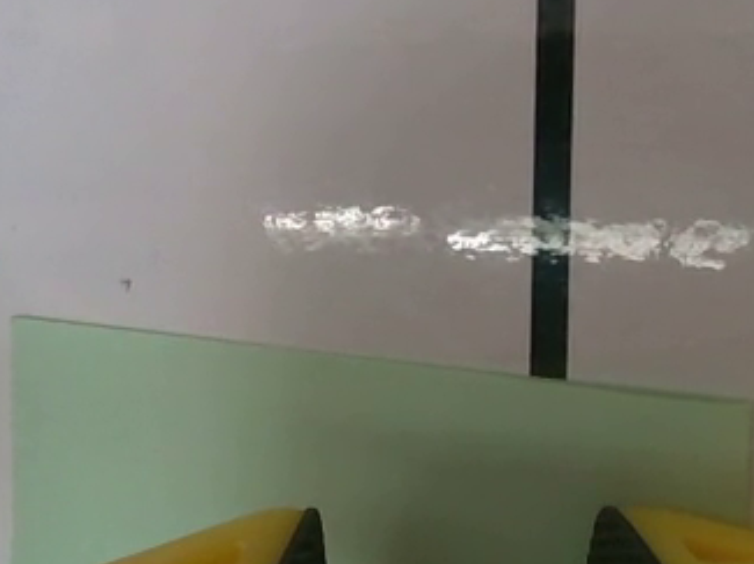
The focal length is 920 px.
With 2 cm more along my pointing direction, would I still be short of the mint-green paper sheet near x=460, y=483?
no
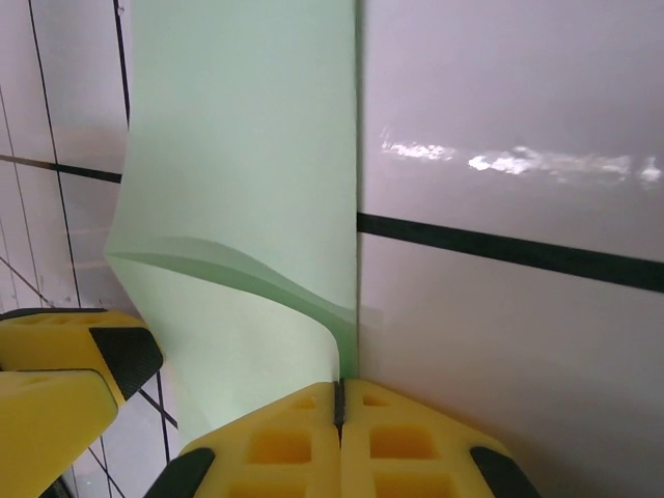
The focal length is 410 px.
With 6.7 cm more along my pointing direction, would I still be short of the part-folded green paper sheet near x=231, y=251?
no
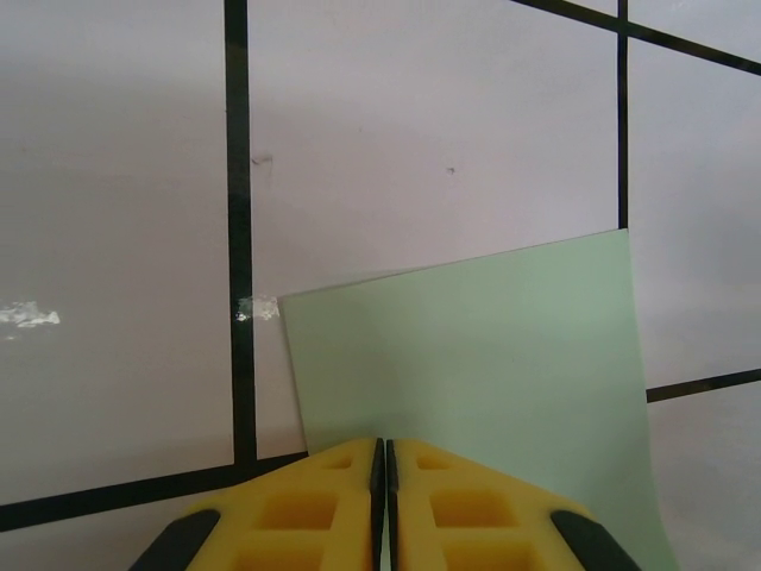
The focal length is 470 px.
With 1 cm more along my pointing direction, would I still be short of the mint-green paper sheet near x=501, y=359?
yes
